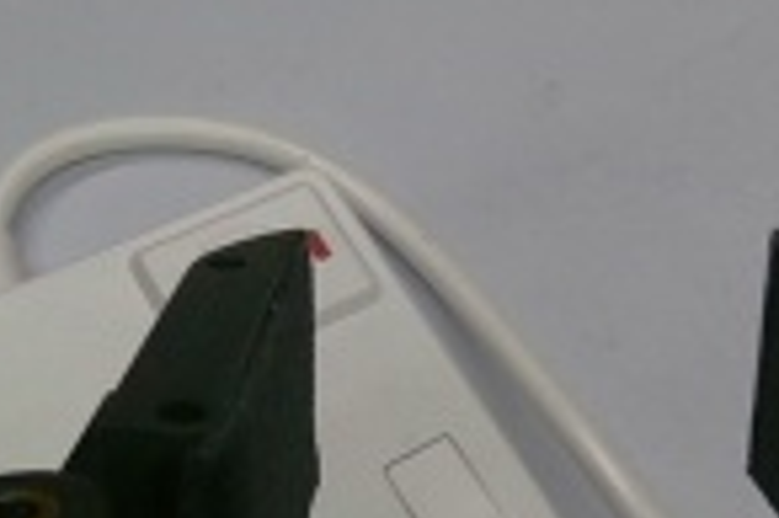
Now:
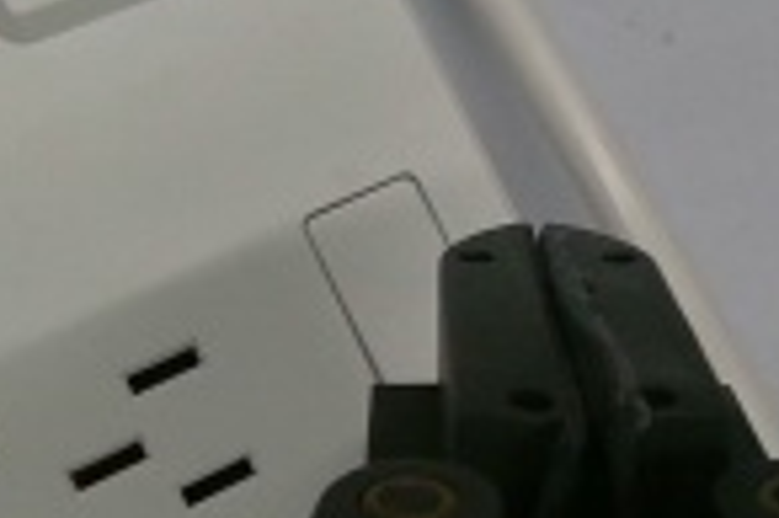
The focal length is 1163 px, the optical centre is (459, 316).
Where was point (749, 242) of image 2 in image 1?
[687, 470]
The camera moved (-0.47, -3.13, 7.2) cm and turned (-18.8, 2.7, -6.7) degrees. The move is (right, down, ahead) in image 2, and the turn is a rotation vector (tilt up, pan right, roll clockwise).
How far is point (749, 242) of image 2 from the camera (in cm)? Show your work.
Same point in image 1: (687, 470)
Lens distortion: small
Corrected for the turn = (687, 470) rotated by (18.8, -2.7, 6.7) degrees = (635, 108)
Parallax in y = 108 − 242 = -134 px
Pixels from centre = 108 − 316 = -208 px
Depth = (focal length × move down − pixels from centre × move ahead) ÷ parallax = (1163 × (-3.13) − (-208) × 7.2) ÷ (-134) = (-3640.19 − (-1497.6)) ÷ (-134) = -2142.59 ÷ (-134) = 16.0 cm
